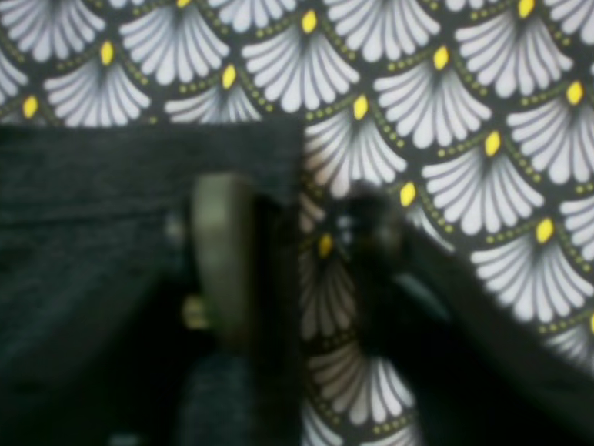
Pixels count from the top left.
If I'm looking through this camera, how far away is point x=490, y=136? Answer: around 12 centimeters
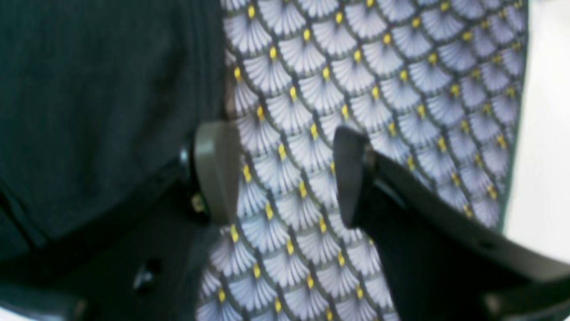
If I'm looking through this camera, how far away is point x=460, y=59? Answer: around 19 centimeters
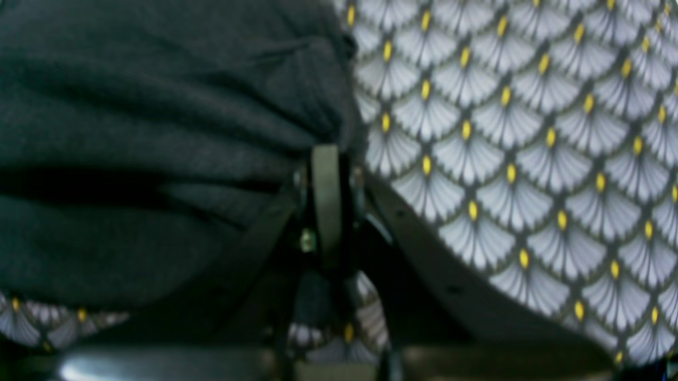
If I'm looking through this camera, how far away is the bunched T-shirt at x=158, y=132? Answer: around 12 centimeters
